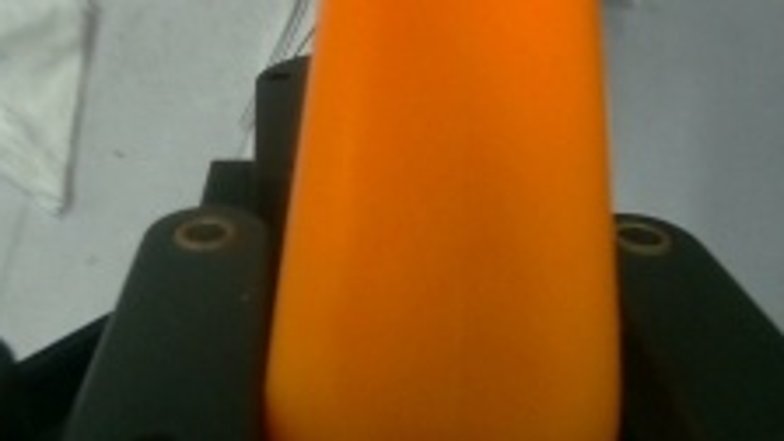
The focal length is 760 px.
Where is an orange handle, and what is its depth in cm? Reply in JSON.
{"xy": [446, 327], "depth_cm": 6.3}
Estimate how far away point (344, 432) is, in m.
0.062
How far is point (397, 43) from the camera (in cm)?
7.3
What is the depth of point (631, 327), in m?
0.072
